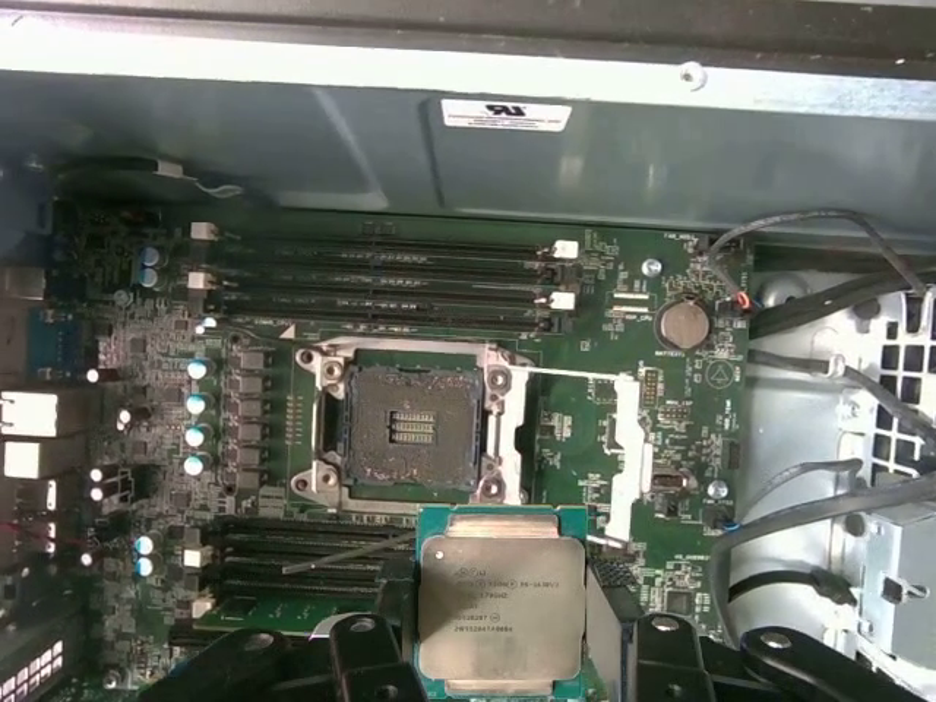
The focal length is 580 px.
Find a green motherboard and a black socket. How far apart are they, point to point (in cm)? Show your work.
Green motherboard: pixel (666, 402), depth ≈ 25.3 cm
Black socket: pixel (408, 424), depth ≈ 25.0 cm
Gap in the image plane ≈ 11.3 cm
Depth gap = 25.3 - 25.0 = 0.3 cm
Straight-line distance = √(gap in the image plane² + depth gap²) = √(11.3² + 0.3²) = 11.3 cm
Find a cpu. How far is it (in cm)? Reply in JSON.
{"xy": [502, 607], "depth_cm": 14.5}
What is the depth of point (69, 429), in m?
0.234
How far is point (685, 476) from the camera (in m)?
0.245
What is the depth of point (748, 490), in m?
0.267
